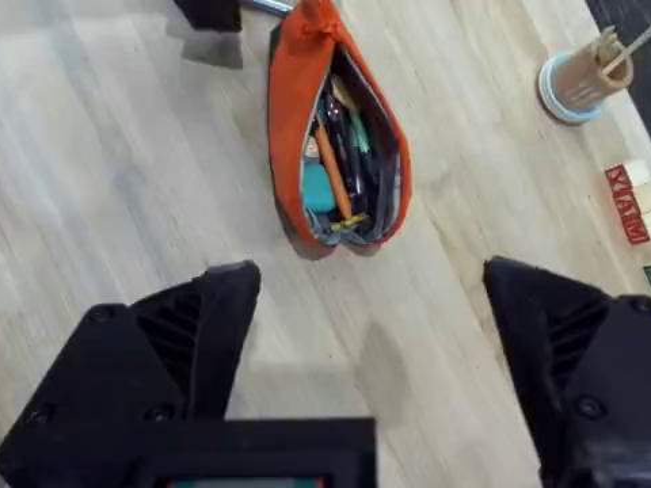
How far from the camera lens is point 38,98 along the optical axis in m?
0.43

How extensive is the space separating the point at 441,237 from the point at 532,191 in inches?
4.83

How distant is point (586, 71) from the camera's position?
18.80 inches

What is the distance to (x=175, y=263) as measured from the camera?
1.428ft

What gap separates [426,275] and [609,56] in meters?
0.29

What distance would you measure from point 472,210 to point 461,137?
3.11 inches

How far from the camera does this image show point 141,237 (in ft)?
1.42

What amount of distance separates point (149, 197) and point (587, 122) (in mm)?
477

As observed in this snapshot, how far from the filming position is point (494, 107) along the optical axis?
525 millimetres

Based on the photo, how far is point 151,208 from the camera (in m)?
0.44

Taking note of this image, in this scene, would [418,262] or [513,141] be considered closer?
[418,262]

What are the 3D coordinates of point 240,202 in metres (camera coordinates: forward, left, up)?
(0.454, 0.075, 0.037)

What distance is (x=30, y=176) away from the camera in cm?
42.1

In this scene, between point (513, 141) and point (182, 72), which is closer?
point (182, 72)

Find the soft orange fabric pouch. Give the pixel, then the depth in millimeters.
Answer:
(335, 136), 442 millimeters

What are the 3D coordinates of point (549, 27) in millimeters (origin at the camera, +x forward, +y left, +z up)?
(556, -262, 253)

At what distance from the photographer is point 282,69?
42.6 cm

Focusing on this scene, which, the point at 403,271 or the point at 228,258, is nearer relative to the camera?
the point at 228,258
